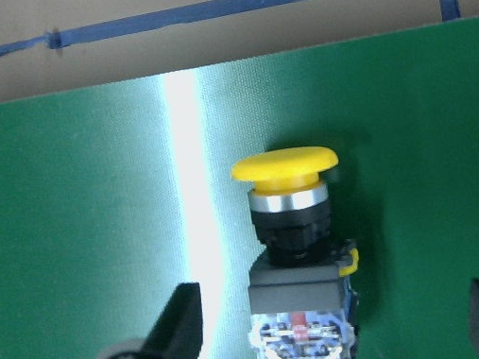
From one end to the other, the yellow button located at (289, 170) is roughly 3.8 centimeters.
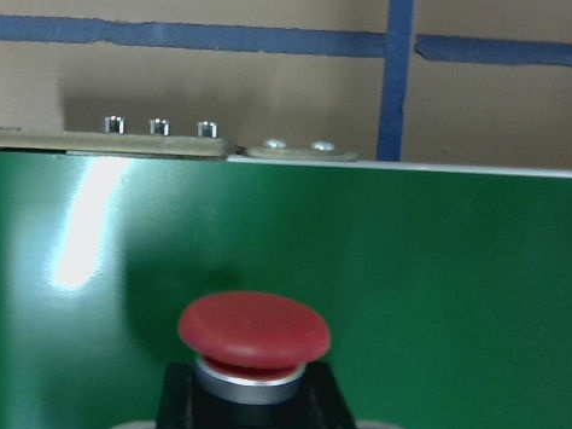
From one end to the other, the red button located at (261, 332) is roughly 4.0 centimeters.
